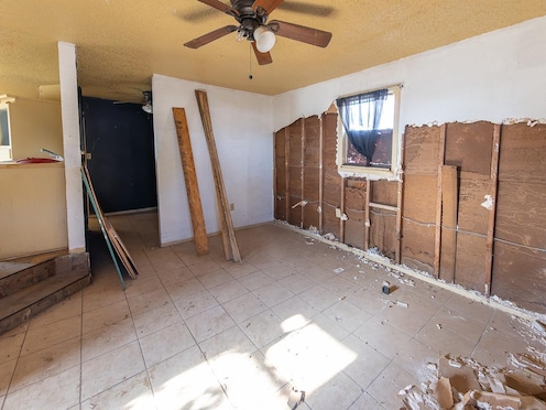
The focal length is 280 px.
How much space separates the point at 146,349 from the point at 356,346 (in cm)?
156

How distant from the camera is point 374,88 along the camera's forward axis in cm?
349

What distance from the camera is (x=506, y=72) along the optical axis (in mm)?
2455

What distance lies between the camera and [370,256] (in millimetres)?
3715

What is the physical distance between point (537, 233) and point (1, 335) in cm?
445

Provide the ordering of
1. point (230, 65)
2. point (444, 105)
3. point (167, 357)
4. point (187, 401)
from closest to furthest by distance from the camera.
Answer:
point (187, 401)
point (167, 357)
point (444, 105)
point (230, 65)

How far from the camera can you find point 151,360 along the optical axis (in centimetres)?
193

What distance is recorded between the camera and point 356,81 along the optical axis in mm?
3710

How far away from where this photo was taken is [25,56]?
3.20m

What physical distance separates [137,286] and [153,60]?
2.61 metres

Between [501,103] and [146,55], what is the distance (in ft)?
11.9

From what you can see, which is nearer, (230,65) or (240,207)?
(230,65)

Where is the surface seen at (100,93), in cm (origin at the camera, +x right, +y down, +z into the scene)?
(-324, -210, 517)

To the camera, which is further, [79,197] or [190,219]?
[190,219]

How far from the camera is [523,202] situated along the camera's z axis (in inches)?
96.6

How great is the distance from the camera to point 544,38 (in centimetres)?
225

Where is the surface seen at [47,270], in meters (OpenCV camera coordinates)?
(-2.32, 0.67, 2.82)

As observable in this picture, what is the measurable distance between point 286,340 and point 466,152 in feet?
8.06

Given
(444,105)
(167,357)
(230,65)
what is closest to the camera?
(167,357)

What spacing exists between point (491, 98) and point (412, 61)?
3.12 feet

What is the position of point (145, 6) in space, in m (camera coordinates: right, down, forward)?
(-0.96, -1.50, 2.08)

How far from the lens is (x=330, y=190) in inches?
170

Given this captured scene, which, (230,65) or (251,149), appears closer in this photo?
(230,65)
